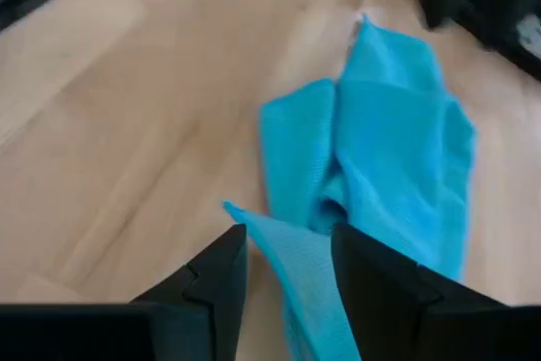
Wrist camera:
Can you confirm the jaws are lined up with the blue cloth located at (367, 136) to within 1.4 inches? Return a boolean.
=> false
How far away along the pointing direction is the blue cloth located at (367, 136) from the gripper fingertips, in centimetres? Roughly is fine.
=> about 13 centimetres
